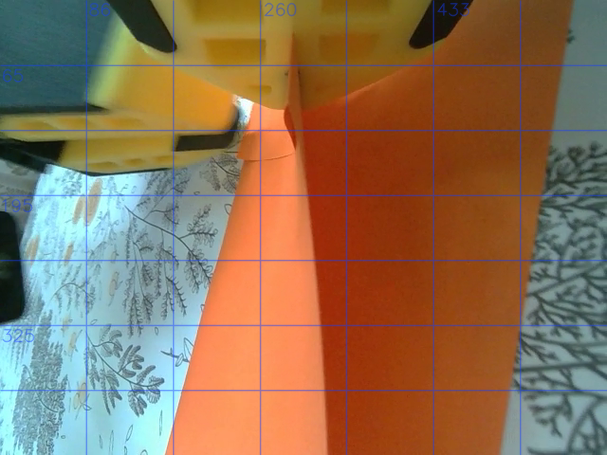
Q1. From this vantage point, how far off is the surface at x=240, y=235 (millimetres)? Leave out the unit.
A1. 124

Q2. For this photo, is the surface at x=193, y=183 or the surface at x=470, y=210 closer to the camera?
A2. surface at x=470, y=210

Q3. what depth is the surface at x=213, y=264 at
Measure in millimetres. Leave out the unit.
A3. 133

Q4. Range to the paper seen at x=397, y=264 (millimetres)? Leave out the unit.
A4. 79

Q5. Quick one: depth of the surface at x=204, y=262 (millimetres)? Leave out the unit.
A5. 139

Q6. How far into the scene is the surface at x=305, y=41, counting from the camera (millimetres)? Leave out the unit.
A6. 61

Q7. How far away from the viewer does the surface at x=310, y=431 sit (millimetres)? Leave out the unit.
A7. 85

